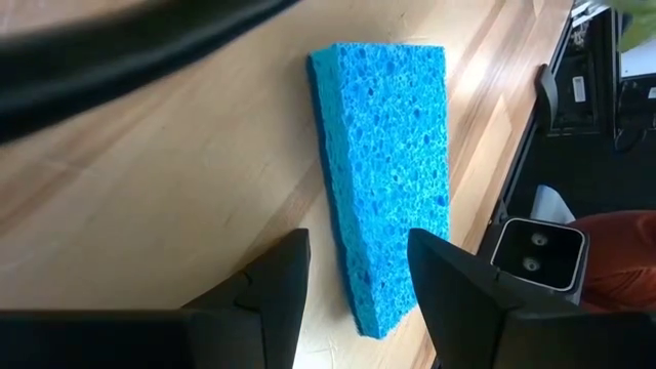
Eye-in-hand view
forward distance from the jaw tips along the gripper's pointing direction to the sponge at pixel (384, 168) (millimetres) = 14
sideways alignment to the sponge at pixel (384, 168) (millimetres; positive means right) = 9
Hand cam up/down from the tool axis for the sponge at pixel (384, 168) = up
